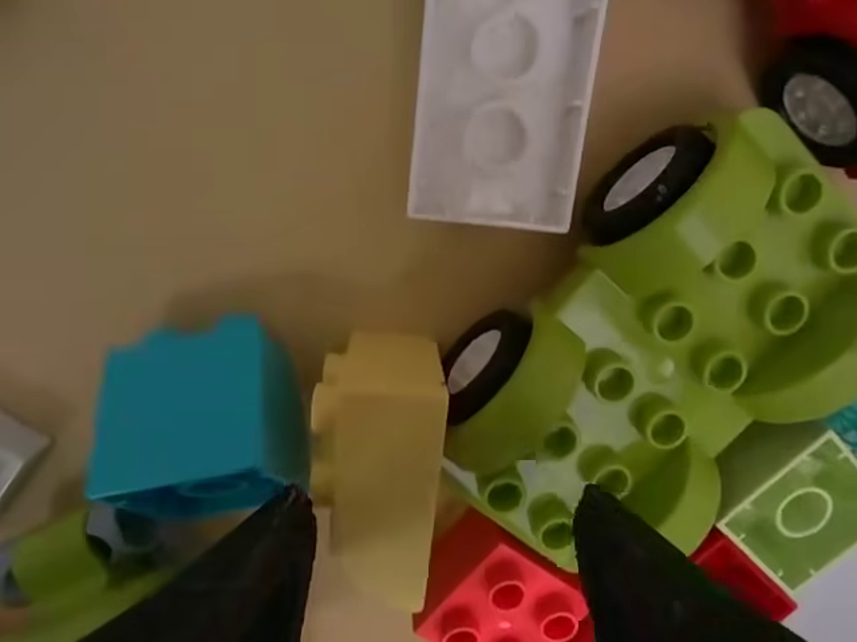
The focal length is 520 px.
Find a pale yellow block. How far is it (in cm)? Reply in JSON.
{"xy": [382, 462], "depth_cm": 9.4}
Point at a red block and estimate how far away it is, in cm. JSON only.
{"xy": [502, 582], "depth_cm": 12.0}
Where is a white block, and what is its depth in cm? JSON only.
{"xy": [502, 121], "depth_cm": 10.1}
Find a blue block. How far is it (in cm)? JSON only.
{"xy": [194, 416], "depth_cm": 9.5}
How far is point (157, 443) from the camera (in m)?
0.094
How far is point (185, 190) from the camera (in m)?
0.110
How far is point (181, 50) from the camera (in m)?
0.102
